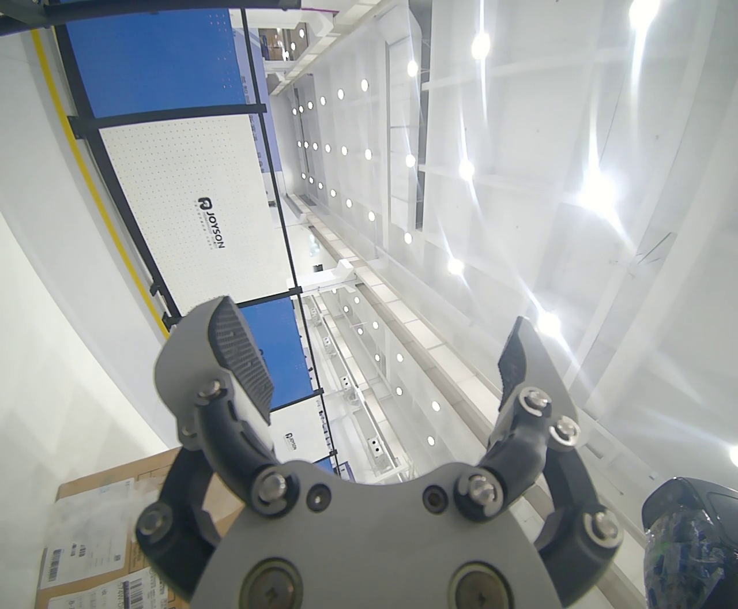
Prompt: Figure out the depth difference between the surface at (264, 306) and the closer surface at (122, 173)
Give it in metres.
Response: 0.81 m

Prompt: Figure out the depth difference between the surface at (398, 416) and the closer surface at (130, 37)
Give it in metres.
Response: 5.28 m

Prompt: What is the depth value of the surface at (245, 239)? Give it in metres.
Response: 2.19 m

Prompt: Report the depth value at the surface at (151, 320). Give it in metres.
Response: 2.00 m

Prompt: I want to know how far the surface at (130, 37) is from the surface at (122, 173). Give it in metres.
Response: 0.81 m

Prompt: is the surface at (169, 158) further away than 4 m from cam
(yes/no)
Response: No

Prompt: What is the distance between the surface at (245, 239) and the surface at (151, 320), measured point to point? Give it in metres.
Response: 0.93 m

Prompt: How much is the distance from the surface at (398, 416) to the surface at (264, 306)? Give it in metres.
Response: 5.24 m

